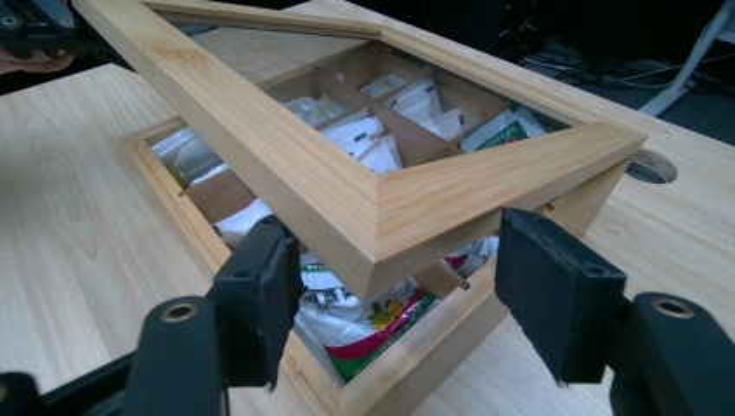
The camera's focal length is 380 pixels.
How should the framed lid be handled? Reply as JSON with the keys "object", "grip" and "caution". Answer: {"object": "framed lid", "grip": "hold it firmly by the frame", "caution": "move it slowly and don't let it drop onto the box"}
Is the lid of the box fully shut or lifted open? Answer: Lifted open
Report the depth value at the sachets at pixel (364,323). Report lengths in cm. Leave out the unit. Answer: 17.2
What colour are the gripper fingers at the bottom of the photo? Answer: Black
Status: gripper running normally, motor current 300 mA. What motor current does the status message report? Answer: 300 mA
